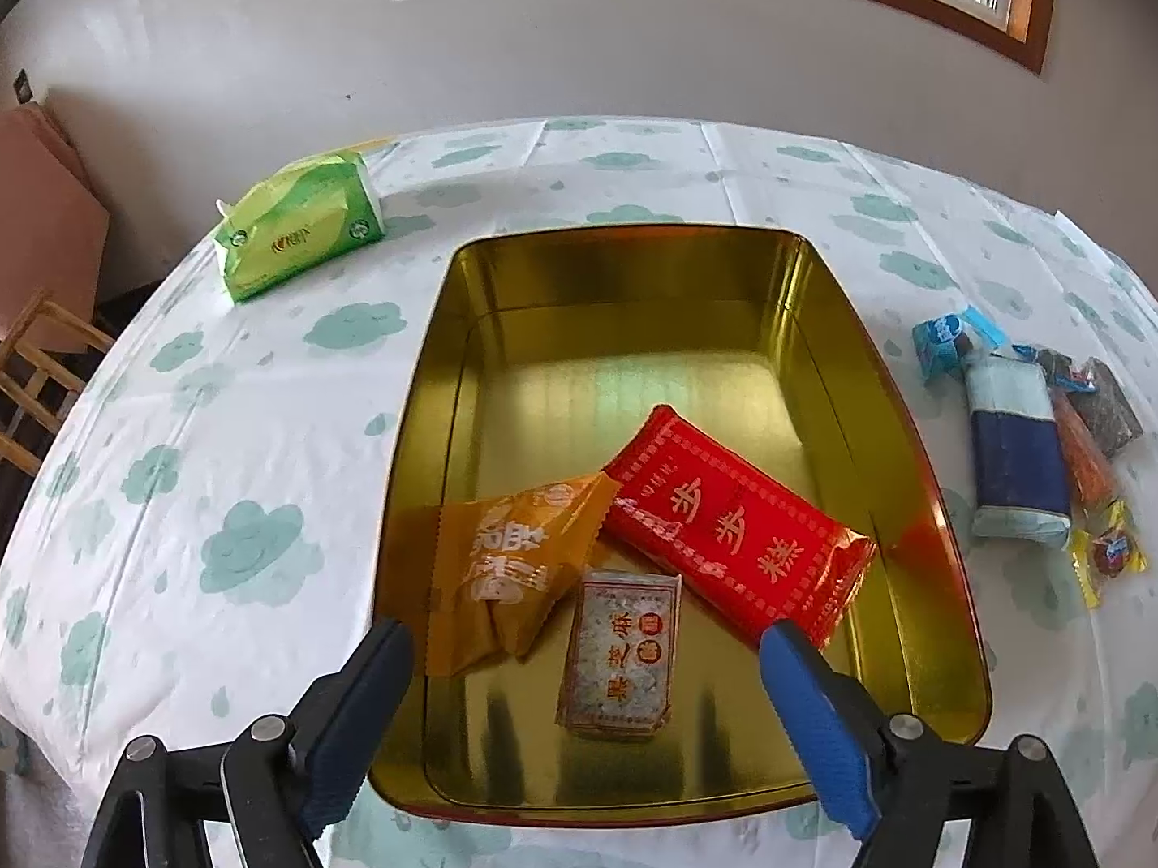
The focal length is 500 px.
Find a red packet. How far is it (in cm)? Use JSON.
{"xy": [750, 544], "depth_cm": 16.7}
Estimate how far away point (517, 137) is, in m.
0.421
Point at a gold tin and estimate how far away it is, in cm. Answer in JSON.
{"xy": [556, 339], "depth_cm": 24.7}
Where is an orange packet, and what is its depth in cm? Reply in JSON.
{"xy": [510, 555], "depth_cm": 14.6}
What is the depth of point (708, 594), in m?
0.165
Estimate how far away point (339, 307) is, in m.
0.282
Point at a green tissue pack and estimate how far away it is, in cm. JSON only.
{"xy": [307, 214], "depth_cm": 28.2}
